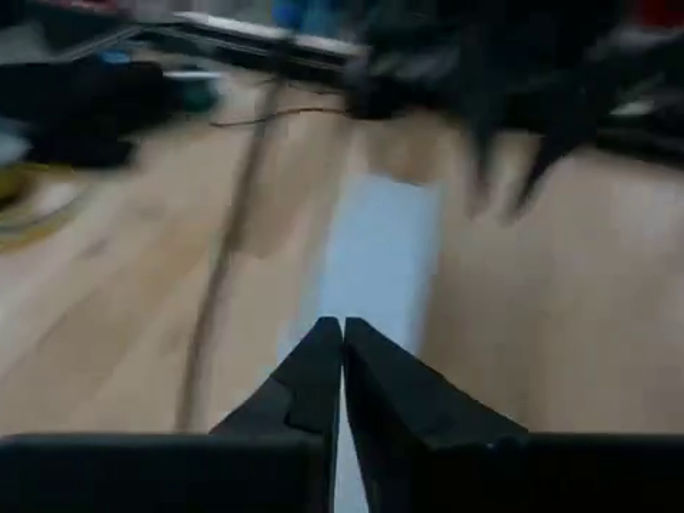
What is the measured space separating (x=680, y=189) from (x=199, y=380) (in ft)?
1.599

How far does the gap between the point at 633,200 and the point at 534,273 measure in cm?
17.5

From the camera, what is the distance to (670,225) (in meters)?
0.423

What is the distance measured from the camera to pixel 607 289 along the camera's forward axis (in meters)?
0.345

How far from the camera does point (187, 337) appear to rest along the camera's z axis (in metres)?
0.262

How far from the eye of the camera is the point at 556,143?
0.244 meters

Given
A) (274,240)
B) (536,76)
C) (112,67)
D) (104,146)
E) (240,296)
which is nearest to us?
(536,76)

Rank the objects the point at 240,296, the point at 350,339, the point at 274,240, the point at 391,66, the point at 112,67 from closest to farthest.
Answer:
1. the point at 350,339
2. the point at 391,66
3. the point at 240,296
4. the point at 274,240
5. the point at 112,67

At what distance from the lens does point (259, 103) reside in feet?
1.685

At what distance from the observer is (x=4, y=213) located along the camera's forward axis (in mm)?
321

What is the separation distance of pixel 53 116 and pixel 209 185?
0.518 feet

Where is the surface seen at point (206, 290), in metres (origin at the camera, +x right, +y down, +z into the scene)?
(-0.088, 0.022, 0.291)

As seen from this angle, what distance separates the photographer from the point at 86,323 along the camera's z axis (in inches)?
10.18

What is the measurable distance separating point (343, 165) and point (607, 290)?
235 millimetres

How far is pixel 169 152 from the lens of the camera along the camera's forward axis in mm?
414

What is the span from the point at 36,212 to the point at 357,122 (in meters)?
0.324

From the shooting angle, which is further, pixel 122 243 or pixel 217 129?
pixel 217 129

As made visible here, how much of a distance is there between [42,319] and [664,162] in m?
0.601

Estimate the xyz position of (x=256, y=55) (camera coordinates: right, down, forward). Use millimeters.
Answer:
(-111, -258, 584)

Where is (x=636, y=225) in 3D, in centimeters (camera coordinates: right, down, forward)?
(25.1, -2.7, 41.6)

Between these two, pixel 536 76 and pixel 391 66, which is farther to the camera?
pixel 391 66

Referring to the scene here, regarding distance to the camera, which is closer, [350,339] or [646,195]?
[350,339]

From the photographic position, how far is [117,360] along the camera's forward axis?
0.244 meters
